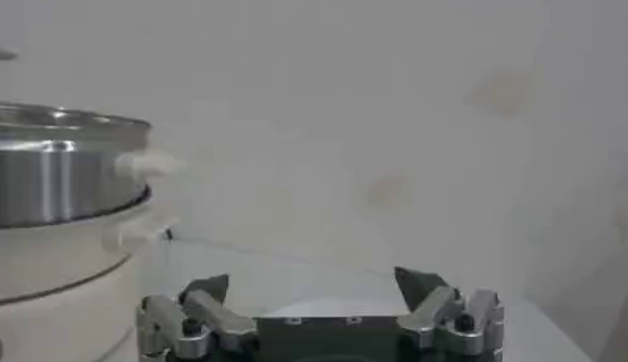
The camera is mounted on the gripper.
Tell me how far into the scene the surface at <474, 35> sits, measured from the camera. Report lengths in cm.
The camera is 62.4 cm from the surface at <474, 35>.
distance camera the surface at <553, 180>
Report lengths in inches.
Roughly 25.8 in.
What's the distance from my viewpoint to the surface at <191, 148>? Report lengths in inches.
Approximately 27.3 in.
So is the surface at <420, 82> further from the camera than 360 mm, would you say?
yes
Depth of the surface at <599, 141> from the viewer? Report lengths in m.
Maybe 0.639 m.
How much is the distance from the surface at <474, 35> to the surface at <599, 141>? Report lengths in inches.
That's roughly 9.9 in.
